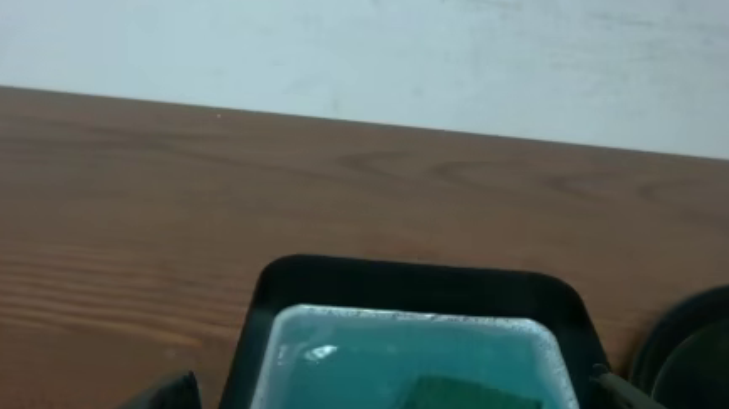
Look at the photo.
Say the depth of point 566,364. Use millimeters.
306 millimeters
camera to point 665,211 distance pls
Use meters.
0.492 meters
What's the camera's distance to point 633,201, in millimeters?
503 millimeters
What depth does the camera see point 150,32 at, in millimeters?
582 millimeters
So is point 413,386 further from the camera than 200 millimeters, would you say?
yep
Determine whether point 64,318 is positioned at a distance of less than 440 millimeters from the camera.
yep
